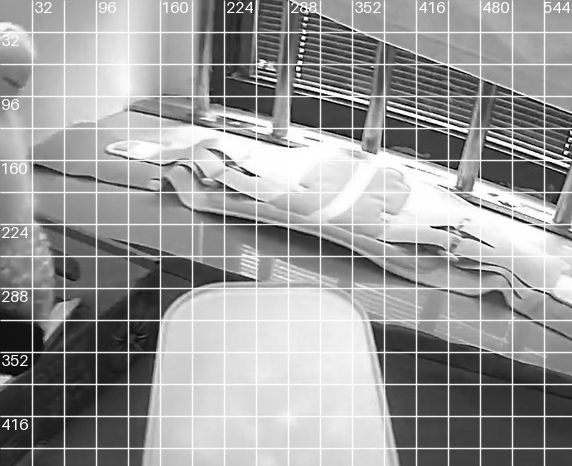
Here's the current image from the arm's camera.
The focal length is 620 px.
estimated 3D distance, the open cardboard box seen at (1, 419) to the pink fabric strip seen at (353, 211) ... 462 mm.
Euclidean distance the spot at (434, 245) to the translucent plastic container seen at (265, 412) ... 553 mm.
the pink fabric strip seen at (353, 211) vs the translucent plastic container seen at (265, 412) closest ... The translucent plastic container.
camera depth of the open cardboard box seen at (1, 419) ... 310 mm.
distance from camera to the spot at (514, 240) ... 679 mm.
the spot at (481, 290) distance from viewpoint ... 575 mm.
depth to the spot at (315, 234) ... 612 mm.
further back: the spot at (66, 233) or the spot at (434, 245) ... The spot at (434, 245).
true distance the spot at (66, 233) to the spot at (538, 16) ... 510 mm.
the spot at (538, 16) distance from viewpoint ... 598 mm.
